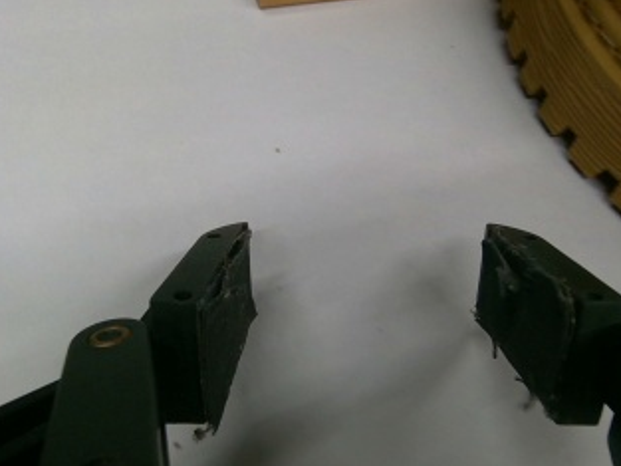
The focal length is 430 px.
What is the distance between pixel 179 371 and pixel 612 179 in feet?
0.476

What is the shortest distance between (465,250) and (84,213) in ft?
0.345

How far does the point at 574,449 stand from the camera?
8.9 cm

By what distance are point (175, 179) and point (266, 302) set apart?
46mm

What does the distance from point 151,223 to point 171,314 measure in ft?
0.192

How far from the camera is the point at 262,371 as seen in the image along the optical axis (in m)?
0.101

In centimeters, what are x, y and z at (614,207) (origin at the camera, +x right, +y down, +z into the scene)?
(9.7, -0.8, 13.2)

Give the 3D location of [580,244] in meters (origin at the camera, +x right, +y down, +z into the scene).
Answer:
(0.076, 0.003, 0.116)

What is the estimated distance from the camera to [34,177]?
0.122 metres

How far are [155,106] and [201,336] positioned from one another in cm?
9.5

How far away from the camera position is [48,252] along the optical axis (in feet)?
0.365

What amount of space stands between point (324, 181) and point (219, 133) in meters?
0.036

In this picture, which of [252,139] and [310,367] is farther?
[252,139]

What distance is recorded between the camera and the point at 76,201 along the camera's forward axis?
119 millimetres

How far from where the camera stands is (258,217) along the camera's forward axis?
0.120 meters

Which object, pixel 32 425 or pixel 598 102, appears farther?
pixel 598 102

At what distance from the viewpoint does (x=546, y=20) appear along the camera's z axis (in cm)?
14.3

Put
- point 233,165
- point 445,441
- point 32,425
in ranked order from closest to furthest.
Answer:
1. point 32,425
2. point 445,441
3. point 233,165

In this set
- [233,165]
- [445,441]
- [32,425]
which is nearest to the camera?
[32,425]

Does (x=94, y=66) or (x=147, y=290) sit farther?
(x=94, y=66)

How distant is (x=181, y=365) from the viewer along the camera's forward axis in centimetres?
6.6

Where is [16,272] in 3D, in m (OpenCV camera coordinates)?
(-0.072, 0.010, 0.108)

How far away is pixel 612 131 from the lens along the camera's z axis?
0.126 m
